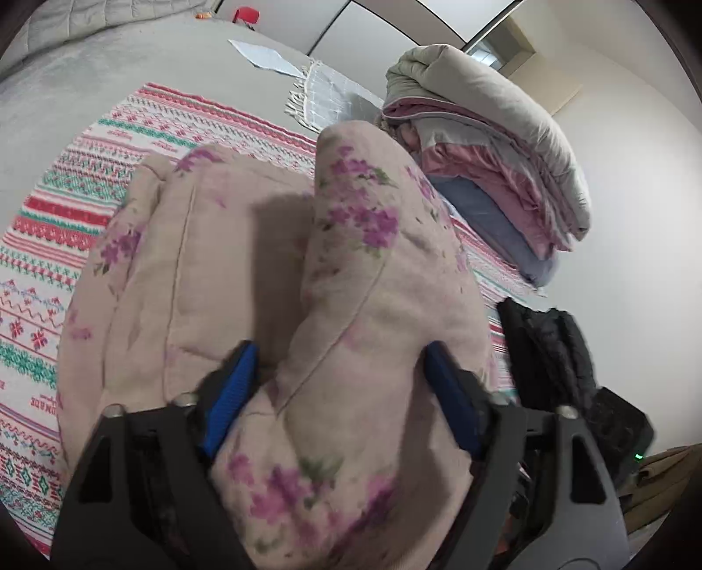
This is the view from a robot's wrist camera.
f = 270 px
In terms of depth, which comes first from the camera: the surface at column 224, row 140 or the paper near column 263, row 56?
surface at column 224, row 140

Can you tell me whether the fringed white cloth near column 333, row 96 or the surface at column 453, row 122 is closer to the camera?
surface at column 453, row 122

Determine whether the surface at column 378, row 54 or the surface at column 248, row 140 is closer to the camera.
surface at column 248, row 140

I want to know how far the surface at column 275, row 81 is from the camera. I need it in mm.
552

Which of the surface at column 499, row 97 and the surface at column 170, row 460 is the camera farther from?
surface at column 499, row 97

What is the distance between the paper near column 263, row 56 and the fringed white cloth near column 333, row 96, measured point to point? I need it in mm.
282

